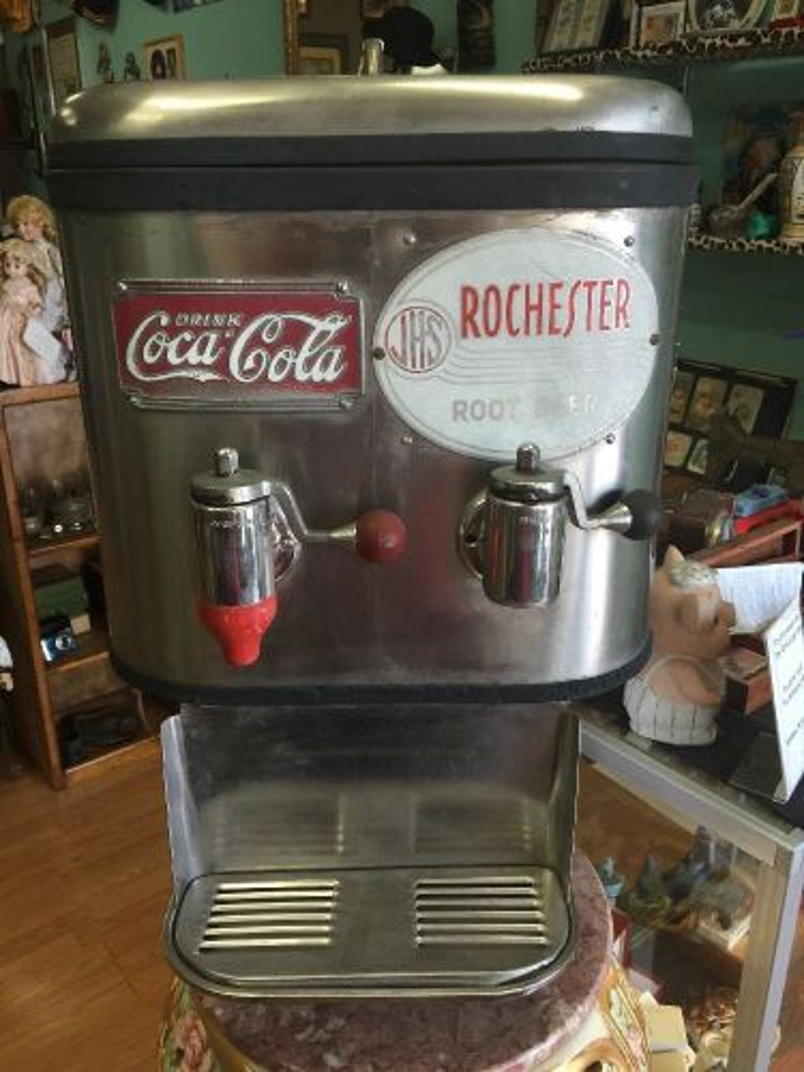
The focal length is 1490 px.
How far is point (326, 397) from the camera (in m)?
1.014
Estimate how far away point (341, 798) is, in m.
1.244
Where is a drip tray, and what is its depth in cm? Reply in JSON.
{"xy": [371, 931], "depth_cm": 115.5}
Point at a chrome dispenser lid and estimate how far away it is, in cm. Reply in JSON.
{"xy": [365, 121], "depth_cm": 96.9}
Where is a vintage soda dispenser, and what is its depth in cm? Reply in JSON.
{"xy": [371, 489], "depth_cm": 103.7}
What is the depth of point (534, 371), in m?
1.013
